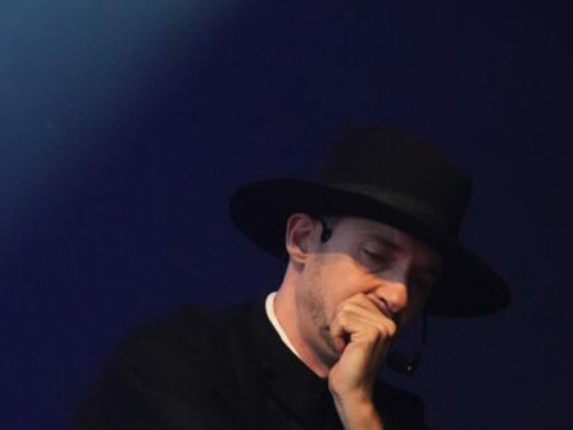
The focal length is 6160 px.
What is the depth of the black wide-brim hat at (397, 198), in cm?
740.0
